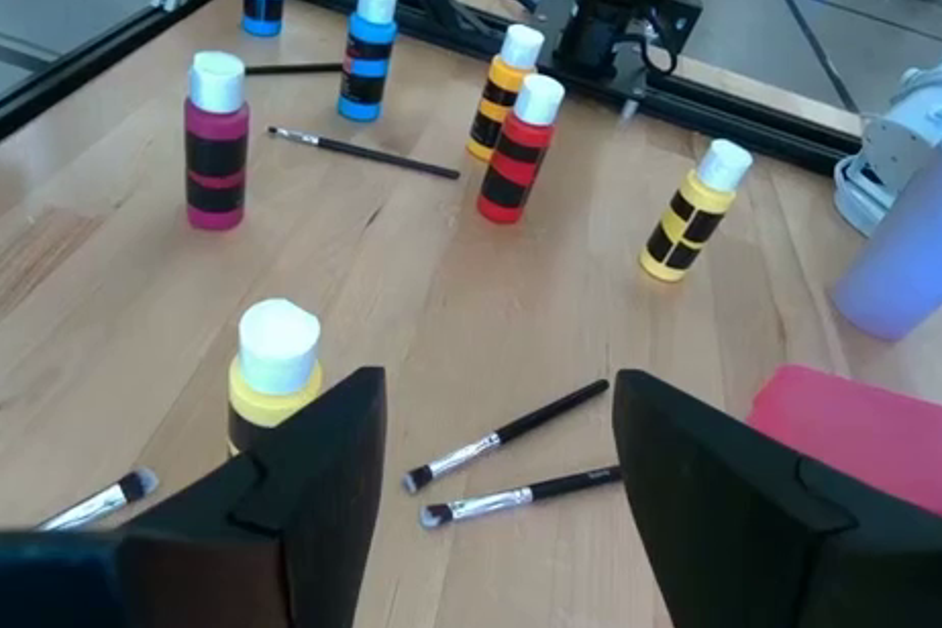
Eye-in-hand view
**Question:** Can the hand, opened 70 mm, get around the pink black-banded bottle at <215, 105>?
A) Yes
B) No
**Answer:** A) Yes

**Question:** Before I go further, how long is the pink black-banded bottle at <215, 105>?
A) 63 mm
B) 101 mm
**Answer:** B) 101 mm

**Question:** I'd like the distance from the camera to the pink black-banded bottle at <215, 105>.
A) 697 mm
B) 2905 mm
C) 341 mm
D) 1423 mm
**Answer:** C) 341 mm

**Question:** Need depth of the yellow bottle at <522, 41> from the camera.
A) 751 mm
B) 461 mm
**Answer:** B) 461 mm

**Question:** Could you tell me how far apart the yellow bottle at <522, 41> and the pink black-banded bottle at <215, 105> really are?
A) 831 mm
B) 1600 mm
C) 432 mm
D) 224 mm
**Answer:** D) 224 mm

